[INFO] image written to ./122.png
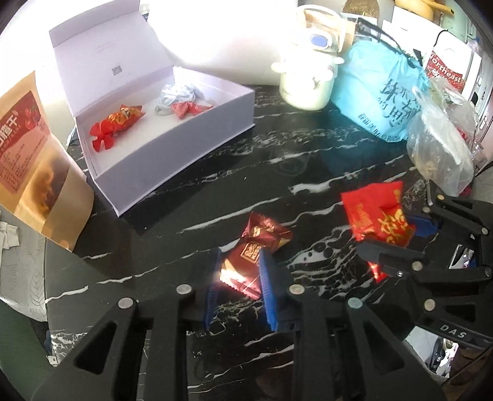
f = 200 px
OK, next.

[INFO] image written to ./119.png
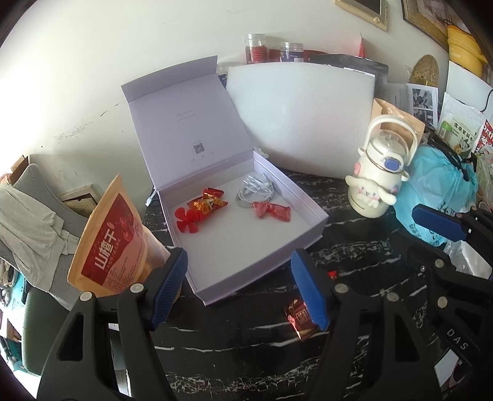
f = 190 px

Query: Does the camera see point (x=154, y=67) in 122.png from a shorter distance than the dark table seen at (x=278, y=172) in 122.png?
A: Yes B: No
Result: B
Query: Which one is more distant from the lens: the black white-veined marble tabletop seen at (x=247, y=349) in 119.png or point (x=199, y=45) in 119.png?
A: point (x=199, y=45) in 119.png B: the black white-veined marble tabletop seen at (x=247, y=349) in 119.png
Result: A
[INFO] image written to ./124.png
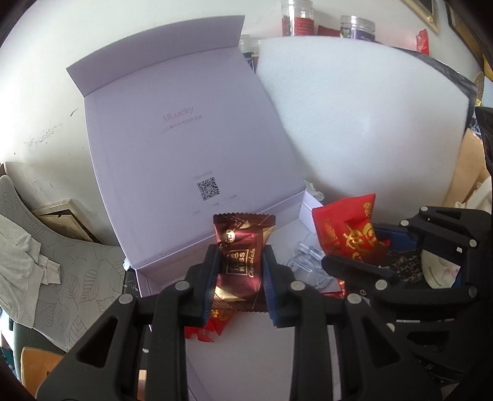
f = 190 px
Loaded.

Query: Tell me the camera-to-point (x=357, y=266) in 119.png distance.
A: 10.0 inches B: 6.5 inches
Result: A
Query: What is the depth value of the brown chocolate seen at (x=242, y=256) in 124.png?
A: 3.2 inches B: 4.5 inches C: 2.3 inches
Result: B
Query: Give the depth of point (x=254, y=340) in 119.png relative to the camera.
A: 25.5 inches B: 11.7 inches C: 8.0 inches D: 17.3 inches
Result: C
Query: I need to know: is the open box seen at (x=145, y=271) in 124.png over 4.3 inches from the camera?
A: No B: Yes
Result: B
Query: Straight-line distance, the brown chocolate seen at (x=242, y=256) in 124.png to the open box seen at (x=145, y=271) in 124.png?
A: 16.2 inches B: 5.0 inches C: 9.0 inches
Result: B
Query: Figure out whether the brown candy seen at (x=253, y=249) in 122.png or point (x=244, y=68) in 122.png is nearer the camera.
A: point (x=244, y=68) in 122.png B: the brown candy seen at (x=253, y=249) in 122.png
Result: B
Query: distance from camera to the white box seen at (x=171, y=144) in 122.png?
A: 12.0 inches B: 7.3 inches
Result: B
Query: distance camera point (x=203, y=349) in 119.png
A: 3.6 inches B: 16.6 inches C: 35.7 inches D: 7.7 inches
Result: D
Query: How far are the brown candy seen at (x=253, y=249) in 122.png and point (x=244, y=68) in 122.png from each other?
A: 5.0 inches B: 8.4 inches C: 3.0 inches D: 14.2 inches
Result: D
